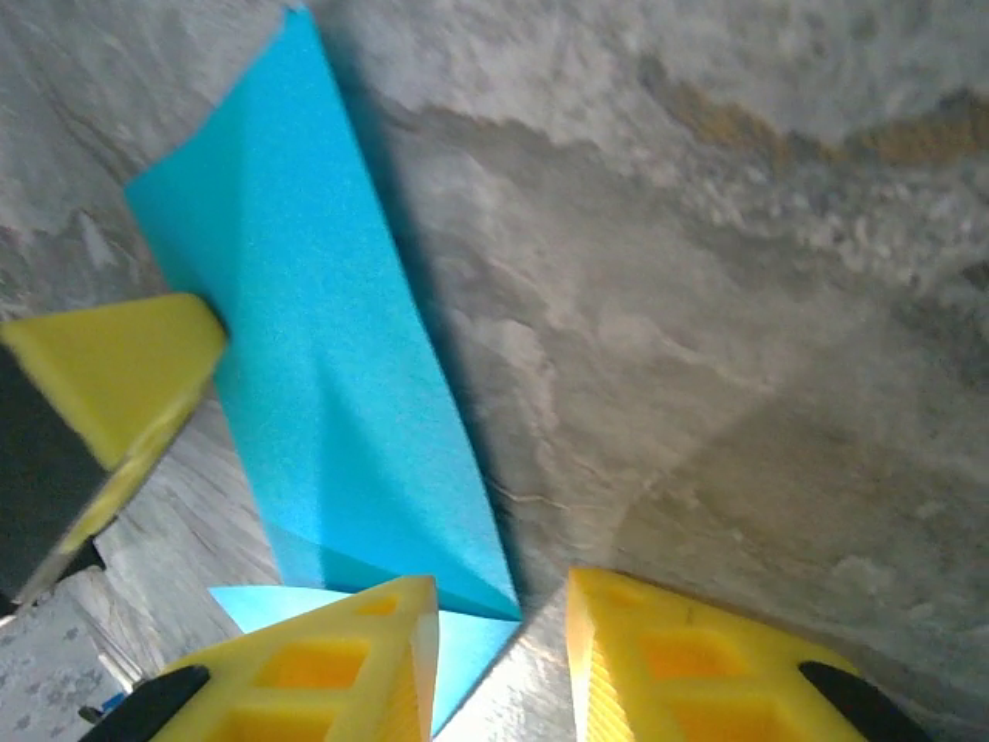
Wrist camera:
the blue paper at column 331, row 387 left/right of gripper - left
fingers to the blue paper at column 331, row 387 forward along the tool axis - 1.6 in
